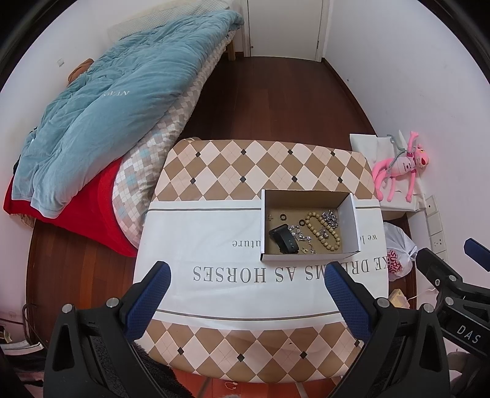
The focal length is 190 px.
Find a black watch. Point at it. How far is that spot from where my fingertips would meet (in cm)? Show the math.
Where the fingertips would meet: at (245, 257), depth ~ 13.1 cm
Black watch: at (283, 239), depth ~ 31.3 cm
Ahead = object depth - fingertip depth = 31.3 - 13.1 = 18.2 cm
Right of the fingertips ~ 6.4 cm
Down from the fingertips ~ 1.8 cm
Distance = sqrt(ahead**2 + right**2 + down**2) = sqrt(18.2**2 + 6.4**2 + 1.8**2) = 19.4 cm
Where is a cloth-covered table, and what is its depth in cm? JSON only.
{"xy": [214, 233], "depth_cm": 38.5}
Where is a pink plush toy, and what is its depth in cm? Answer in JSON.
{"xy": [404, 165], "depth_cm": 63.1}
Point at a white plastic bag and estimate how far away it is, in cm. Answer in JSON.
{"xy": [398, 251], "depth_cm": 59.4}
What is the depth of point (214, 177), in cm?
44.3
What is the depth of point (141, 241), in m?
0.383
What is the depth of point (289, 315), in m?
0.308
